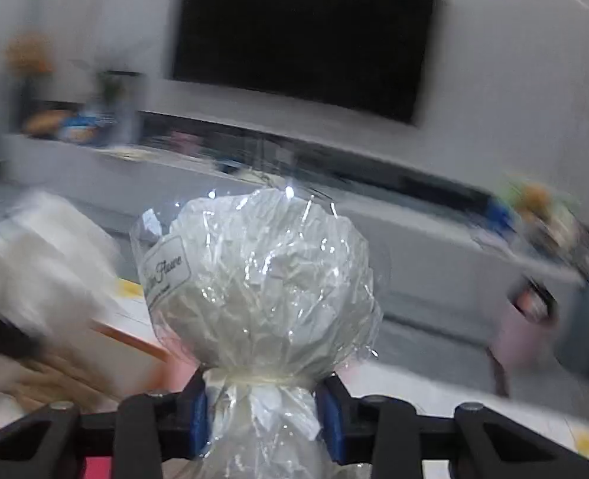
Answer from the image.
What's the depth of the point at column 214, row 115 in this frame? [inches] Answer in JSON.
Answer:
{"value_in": 82.0}
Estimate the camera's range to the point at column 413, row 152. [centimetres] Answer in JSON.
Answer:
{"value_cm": 188.8}
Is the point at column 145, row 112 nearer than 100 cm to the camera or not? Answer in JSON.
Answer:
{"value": false}
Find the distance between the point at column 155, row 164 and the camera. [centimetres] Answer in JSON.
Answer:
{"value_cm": 195.8}
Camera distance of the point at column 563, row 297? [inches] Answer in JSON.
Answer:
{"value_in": 62.9}
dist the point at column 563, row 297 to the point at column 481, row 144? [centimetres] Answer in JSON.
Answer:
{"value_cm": 73.9}
